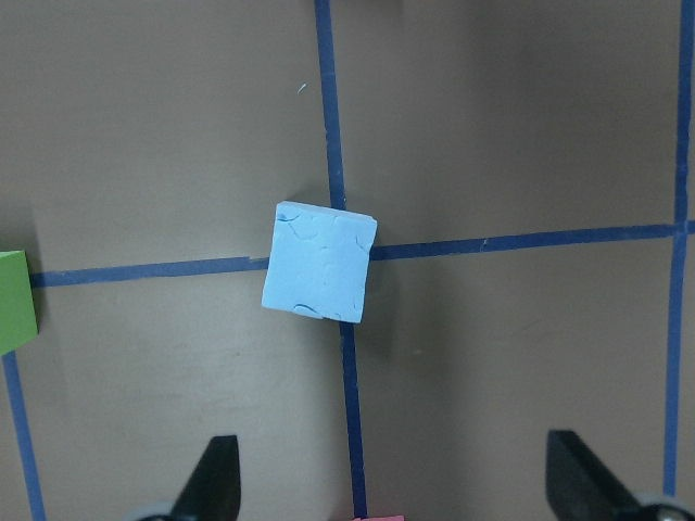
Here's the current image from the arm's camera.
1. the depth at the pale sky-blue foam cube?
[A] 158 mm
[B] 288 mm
B
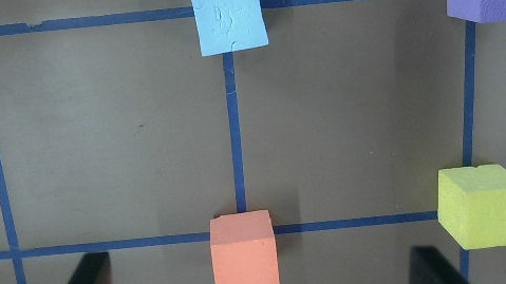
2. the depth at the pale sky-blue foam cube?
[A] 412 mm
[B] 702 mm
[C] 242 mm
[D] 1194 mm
A
